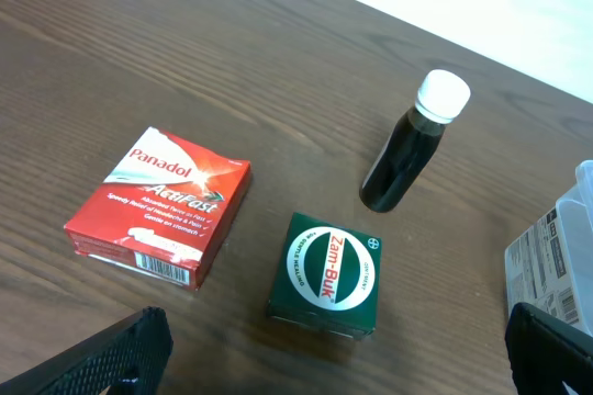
Question: From the viewpoint of someone looking back toward the camera, is the red Panadol ActiFast box near (149, 225) on their right or left?
Answer: right

Question: To centre the red Panadol ActiFast box near (149, 225) in the photo, should the camera be panned left or right?
Answer: left

Question: In a list sorted by decreasing x-coordinate, would an object exactly at the image centre come after or before the white cap near (443, 92)?
Answer: after

Question: To move the white cap near (443, 92) farther from the middle of the picture, which way would it have to go, right or left?
Answer: right

